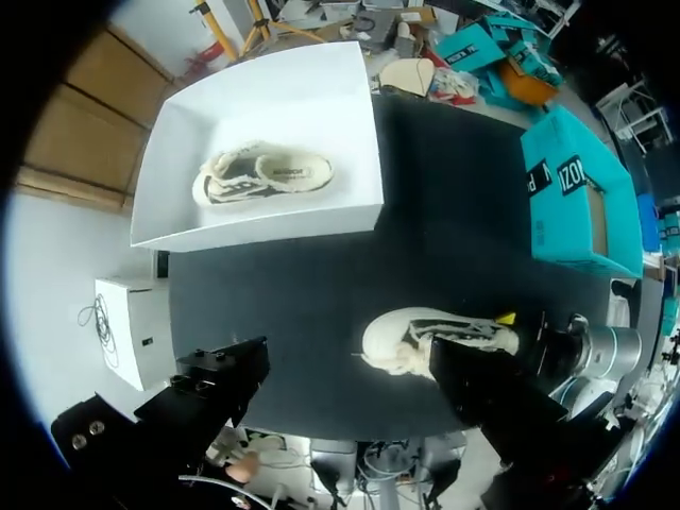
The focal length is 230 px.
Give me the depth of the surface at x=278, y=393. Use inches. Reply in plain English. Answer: In this image, the depth of the surface at x=278, y=393 is roughly 13.6 in.
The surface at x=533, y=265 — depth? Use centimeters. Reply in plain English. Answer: From the viewpoint of this photo, the surface at x=533, y=265 is 33.5 cm away.
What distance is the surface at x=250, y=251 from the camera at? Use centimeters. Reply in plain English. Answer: The camera is separated from the surface at x=250, y=251 by 35.4 cm.
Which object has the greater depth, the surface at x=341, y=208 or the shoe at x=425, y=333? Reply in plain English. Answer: Out of the surface at x=341, y=208 and the shoe at x=425, y=333, the one further from the camera is the shoe at x=425, y=333.
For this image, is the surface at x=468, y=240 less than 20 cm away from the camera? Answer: No
